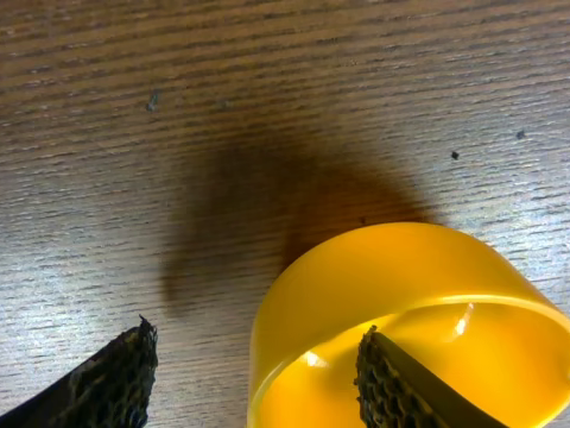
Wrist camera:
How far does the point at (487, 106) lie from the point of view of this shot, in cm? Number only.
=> 8.7
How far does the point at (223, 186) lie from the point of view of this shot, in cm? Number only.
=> 9.0
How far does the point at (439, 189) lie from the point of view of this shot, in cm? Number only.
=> 9.5
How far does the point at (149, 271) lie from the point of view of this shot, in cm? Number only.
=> 9.9
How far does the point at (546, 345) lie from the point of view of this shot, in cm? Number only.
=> 7.6
